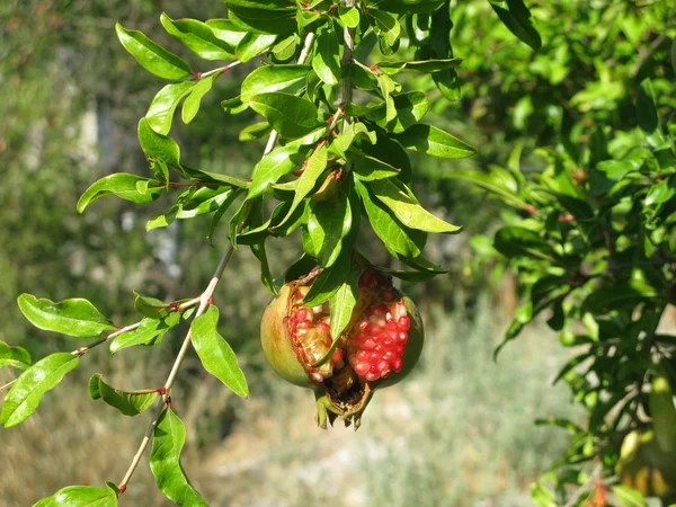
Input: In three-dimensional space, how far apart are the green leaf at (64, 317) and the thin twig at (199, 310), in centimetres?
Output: approx 7.4 centimetres
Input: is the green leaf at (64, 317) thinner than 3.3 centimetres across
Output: Yes.
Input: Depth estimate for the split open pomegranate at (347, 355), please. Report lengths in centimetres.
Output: Close to 63.5 centimetres.
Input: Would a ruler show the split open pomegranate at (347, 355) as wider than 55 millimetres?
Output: Yes.
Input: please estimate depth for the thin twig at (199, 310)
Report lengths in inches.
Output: About 24.3 inches from the camera.
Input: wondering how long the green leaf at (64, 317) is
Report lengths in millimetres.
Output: I make the green leaf at (64, 317) about 51 millimetres.
